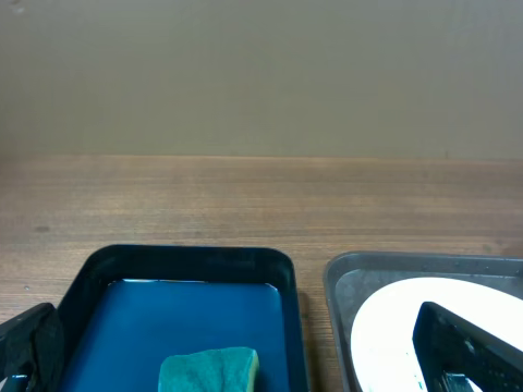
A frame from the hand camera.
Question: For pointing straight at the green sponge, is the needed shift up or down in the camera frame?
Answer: Down.

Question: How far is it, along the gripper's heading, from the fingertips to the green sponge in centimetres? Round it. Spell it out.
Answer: Nine centimetres.

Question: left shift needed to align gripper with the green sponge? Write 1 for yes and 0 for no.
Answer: 1

